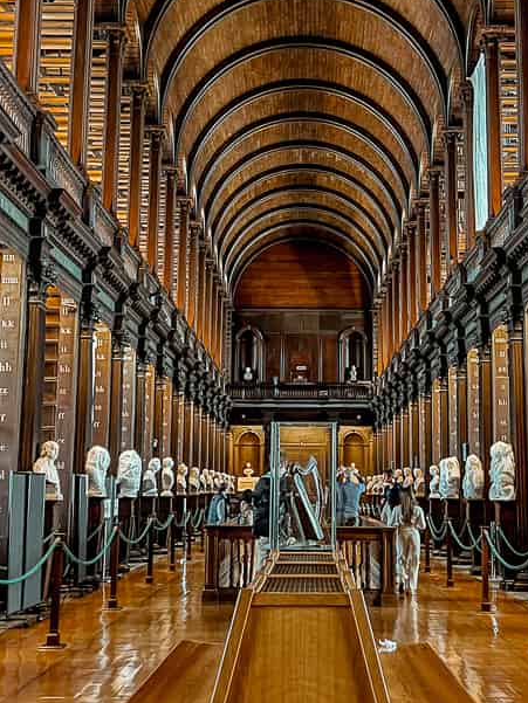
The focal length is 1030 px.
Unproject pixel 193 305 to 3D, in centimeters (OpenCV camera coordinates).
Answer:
(-211, -139, 3102)

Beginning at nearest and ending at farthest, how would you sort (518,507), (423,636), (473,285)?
(423,636) < (518,507) < (473,285)

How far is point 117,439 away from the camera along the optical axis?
1695cm

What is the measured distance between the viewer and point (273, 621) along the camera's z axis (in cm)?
380

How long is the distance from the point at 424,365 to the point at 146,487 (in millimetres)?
8897

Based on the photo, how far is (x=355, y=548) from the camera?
586 inches

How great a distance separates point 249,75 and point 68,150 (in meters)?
15.8

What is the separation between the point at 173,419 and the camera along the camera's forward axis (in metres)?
25.2

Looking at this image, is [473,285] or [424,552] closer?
[473,285]

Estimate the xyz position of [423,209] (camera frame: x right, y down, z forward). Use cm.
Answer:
(433, -385, 2761)

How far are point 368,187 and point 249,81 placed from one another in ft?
25.6

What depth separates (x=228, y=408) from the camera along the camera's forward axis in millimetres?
42205

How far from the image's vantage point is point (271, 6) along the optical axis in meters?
25.3

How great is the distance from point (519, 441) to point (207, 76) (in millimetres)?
16240

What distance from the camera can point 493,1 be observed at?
17.4 m

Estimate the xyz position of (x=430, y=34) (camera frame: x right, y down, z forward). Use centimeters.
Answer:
(375, -716, 2277)

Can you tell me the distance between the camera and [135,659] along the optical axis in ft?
25.8

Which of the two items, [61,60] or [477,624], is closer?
[477,624]

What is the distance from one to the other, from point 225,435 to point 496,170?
25666 millimetres

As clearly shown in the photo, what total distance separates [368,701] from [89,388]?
11542 millimetres

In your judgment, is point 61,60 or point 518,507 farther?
point 61,60

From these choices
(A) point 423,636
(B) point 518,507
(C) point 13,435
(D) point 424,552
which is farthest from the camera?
(D) point 424,552

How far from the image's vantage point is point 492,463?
1384cm
